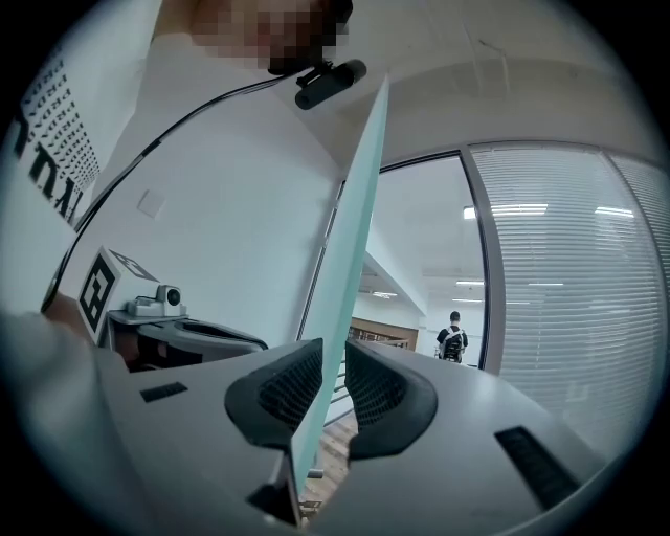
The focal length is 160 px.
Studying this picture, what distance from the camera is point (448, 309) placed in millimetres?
4676

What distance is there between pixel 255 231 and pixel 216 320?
1.736 ft

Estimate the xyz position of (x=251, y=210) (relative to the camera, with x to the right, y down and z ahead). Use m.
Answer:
(-0.475, -0.317, 0.803)

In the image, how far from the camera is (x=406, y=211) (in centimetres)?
239.4

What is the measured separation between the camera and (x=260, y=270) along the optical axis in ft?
2.86

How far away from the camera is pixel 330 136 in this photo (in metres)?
1.19

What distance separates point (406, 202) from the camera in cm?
211.8

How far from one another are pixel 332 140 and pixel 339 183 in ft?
1.36

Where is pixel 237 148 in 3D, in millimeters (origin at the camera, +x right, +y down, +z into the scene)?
(-568, -684, 693)

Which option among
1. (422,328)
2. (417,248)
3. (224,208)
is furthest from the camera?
(422,328)

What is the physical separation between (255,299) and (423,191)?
224.7cm

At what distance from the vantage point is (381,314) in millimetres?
5297

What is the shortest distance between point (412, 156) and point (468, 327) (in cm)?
560.6

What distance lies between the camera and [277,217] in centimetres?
93.3

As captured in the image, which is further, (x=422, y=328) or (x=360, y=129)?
(x=422, y=328)

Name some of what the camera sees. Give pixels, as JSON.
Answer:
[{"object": "glass door", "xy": [351, 273]}, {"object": "person", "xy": [452, 338]}]

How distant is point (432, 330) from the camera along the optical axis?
15.395ft

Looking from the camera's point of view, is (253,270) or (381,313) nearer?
(253,270)
